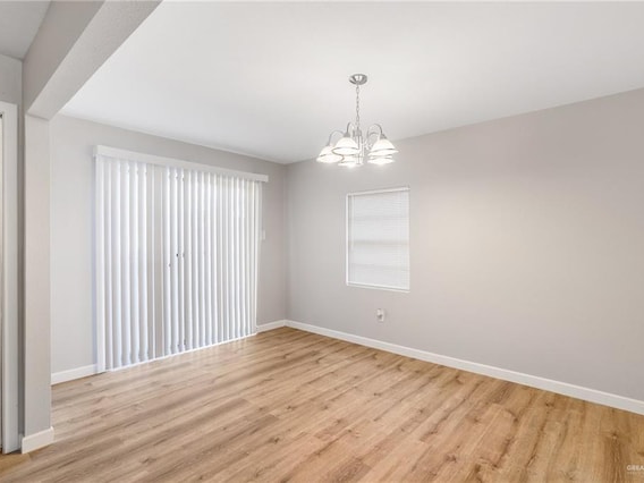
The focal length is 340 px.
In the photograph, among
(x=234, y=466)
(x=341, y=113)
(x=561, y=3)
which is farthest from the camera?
(x=341, y=113)

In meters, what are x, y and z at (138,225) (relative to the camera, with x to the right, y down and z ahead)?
(-2.01, -0.18, 3.76)

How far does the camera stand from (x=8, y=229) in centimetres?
223

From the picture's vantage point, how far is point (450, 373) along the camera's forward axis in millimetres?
3468

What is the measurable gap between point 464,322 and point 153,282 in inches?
136

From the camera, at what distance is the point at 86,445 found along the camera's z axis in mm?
2294

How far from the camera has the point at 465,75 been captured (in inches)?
95.8

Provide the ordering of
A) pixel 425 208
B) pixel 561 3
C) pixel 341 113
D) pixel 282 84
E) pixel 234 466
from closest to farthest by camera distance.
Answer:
pixel 561 3 < pixel 234 466 < pixel 282 84 < pixel 341 113 < pixel 425 208

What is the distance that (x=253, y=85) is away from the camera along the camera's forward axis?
2.63 metres

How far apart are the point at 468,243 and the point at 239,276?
9.79 feet

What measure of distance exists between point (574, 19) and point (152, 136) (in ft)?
12.9

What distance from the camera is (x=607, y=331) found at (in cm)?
275

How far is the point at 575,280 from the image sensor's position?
2.89m

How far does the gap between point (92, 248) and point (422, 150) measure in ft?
12.2

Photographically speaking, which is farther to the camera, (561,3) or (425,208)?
(425,208)

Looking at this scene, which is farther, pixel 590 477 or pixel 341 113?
pixel 341 113

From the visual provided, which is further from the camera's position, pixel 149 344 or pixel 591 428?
pixel 149 344

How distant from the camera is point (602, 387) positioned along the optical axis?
2.77 metres

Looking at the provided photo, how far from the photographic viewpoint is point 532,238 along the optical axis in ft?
10.2

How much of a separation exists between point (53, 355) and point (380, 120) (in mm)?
3912

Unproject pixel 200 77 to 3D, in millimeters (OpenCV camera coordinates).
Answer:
(-898, -1211, 2512)

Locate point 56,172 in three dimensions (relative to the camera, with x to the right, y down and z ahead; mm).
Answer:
(-2552, -660, 3297)

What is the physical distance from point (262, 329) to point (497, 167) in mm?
3782
